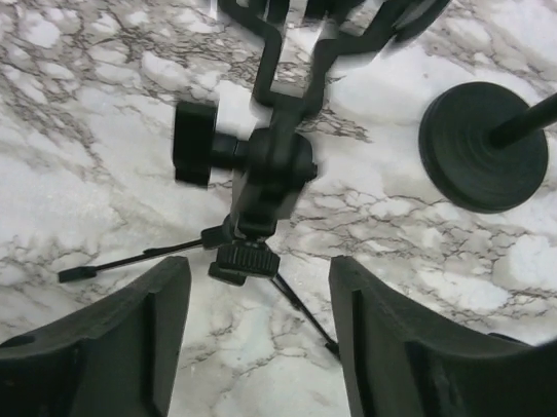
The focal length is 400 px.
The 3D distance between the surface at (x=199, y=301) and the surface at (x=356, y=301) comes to 19 centimeters.
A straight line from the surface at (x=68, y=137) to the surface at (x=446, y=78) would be 30 centimeters long.
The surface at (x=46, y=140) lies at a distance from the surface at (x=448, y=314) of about 32 centimeters.
